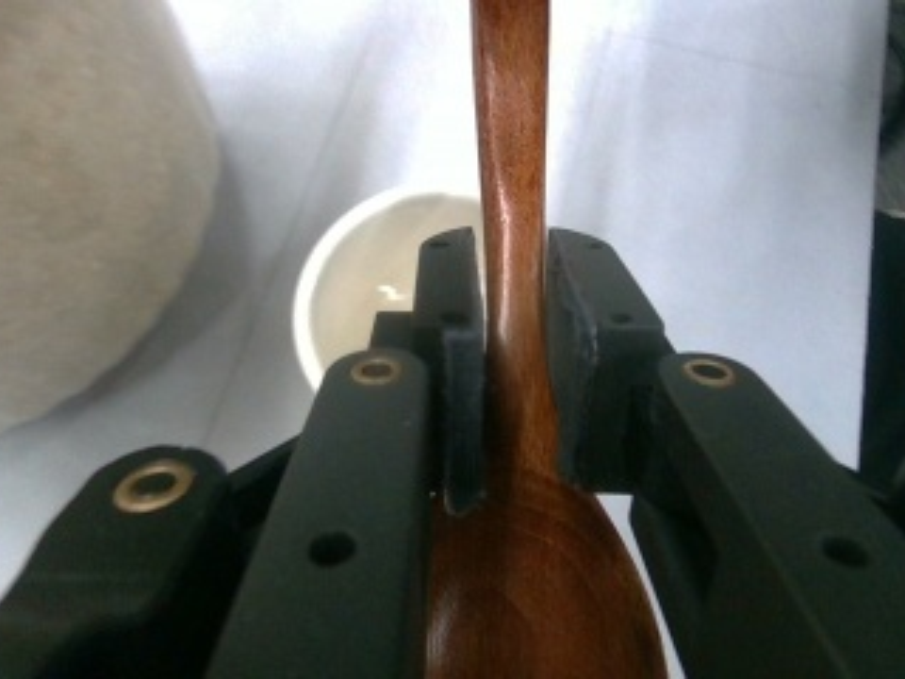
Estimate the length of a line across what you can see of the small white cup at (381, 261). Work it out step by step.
Real span ≈ 5.1 cm
Edges: (295, 327), (469, 195)
Span in pixels = √((469 - 295)² + (327 - 195)²) = 218 px
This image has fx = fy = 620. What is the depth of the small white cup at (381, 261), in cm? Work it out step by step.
Distance = focal length × real span / span in pixels = 620 × 5.1 / 218 = 14.5 cm
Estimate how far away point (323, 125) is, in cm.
23.2
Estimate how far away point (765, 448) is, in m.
0.066
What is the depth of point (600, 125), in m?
0.232
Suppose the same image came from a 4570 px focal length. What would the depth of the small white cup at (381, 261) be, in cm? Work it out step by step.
Distance = focal length × real span / span in pixels = 4570 × 5.1 / 218 = 106.9 cm
